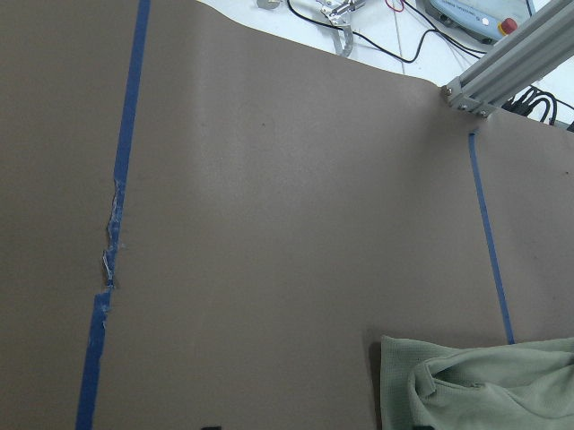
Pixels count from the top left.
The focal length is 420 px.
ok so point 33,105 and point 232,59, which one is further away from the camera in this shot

point 232,59

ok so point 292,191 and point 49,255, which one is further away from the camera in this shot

point 292,191

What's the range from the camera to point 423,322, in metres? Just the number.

0.396

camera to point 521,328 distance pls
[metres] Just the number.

0.447

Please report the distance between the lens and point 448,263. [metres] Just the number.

0.437

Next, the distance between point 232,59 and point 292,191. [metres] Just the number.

0.148

